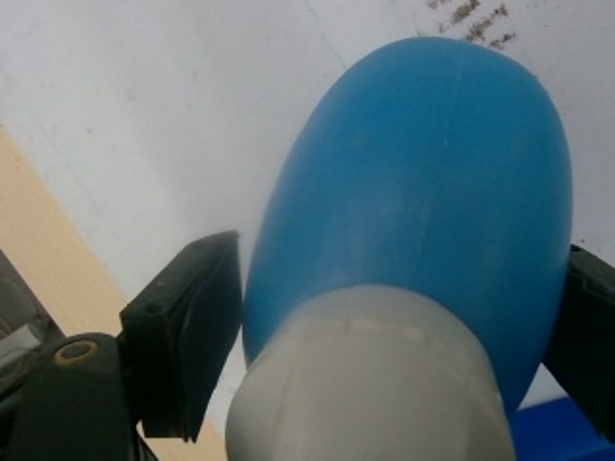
- Distance of the surface at (575, 362) from the lens (inches)? Format: JSON
- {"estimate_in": 3.2}
- Guess how far the surface at (531, 427) is from the lens. (in inches) Format: JSON
- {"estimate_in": 8.9}
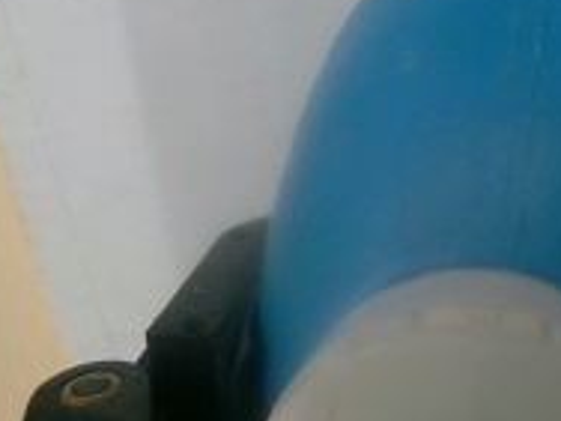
- Distance of the surface at (79, 40) from the lens (inches)? Format: JSON
- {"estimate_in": 11.8}
- Guess how far the surface at (91, 108) is from the lens. (in inches) Format: JSON
- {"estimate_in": 12.1}
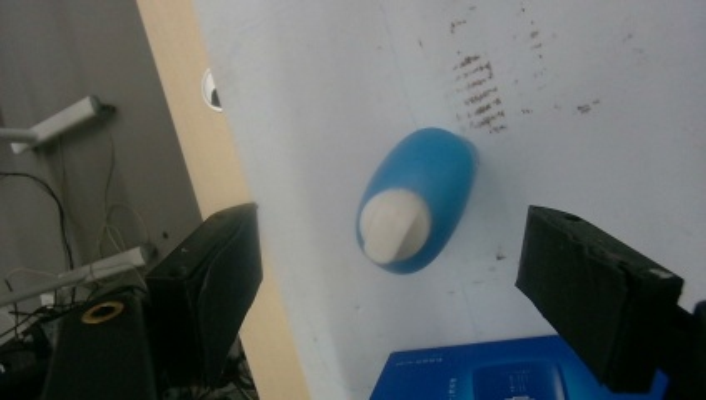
- Distance of the surface at (270, 379) from the lens (inches)? Format: JSON
- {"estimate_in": 18.3}
- Guess how far the surface at (650, 87) is from the lens. (in inches) Format: JSON
- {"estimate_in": 11.1}
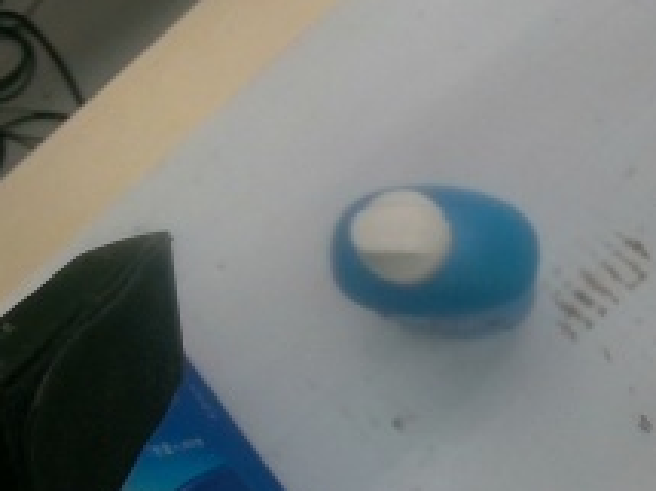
- Distance of the surface at (437, 486) from the lens (inches)? Format: JSON
- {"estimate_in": 15.6}
- Guess how far the surface at (68, 199) is from the lens. (in inches) Format: JSON
- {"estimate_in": 20.4}
